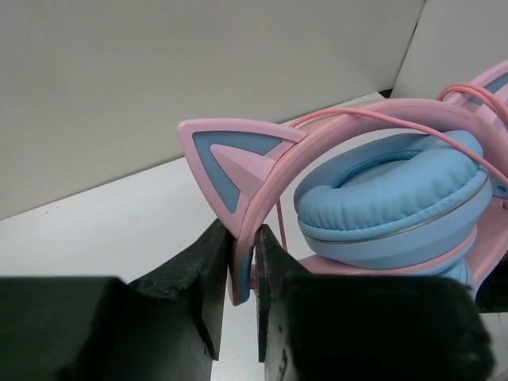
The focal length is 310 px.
Query: What would you say the width of the ear cup seen at column 390, row 204 is?
A: 82 millimetres B: 38 millimetres
Result: A
Query: What's the distance from my viewpoint to the headphones?
A: 60 millimetres B: 125 millimetres
Result: B
Query: How far away from the viewer does the ear cup seen at column 390, row 204 sit?
A: 13 millimetres B: 127 millimetres C: 27 millimetres D: 59 millimetres
Result: B
Query: Measure the ear cup seen at column 390, row 204 to the headphones seen at column 406, row 204, straight line.
Result: 6 millimetres
